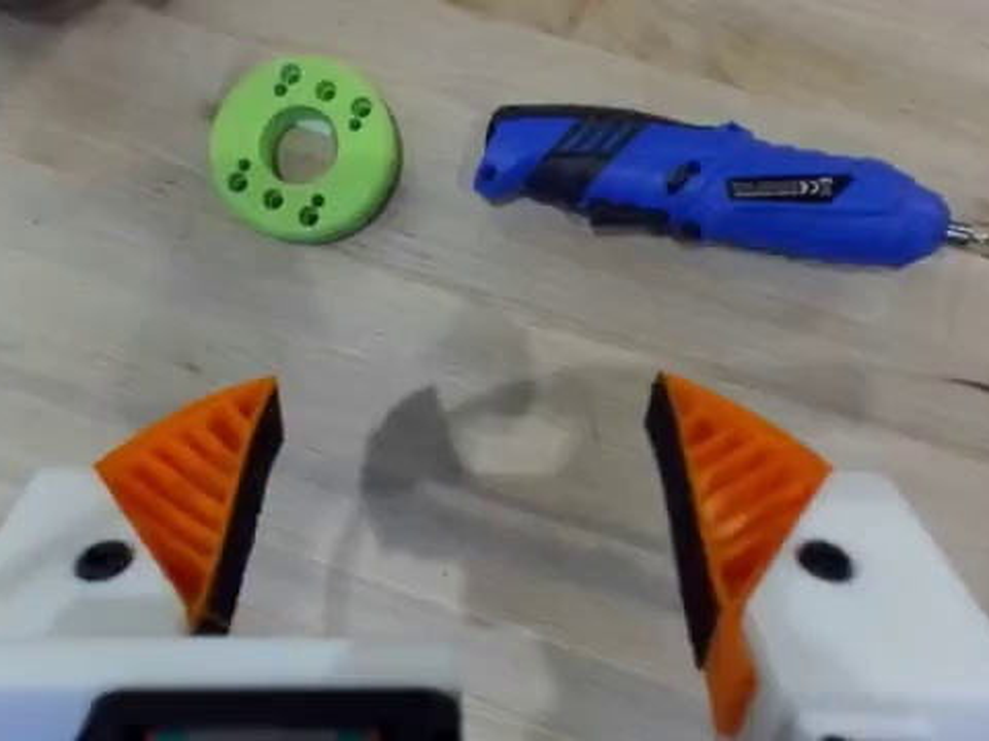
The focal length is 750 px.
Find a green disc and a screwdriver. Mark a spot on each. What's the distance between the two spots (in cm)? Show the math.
Green disc: at (305, 89), depth ≈ 35.8 cm
Screwdriver: at (664, 175), depth ≈ 32.6 cm
Difference in the image plane ≈ 16.8 cm
Depth difference = 35.8 - 32.6 = 3.2 cm
Total distance = √(difference in the image plane² + depth difference²) = √(16.8² + 3.2²) = 17.1 cm
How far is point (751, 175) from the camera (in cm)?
32.1
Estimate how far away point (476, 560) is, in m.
0.365
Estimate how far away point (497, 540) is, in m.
0.365
